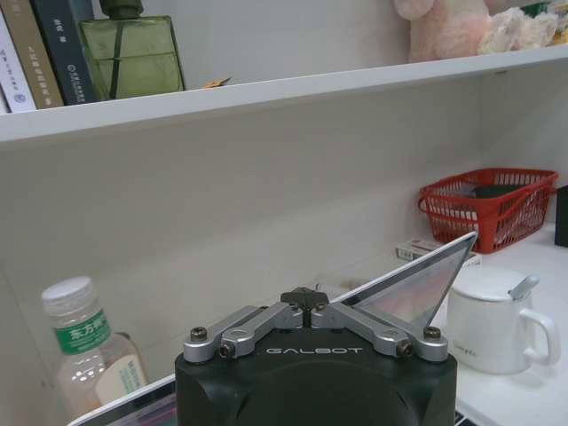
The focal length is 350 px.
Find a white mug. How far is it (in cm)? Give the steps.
Pixel: (492, 317)
Edges: (503, 270), (503, 373)
Size in pixels = 373 - 270 = 103 px
Actual size ~ 11.2 cm
Distance = focal length * actual size / size in pixels = 350 * 11.2 / 103 = 38.1 cm
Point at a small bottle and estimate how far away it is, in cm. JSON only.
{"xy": [130, 49], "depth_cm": 35.7}
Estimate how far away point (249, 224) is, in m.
0.587
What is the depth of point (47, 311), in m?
0.288
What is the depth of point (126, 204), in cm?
49.3
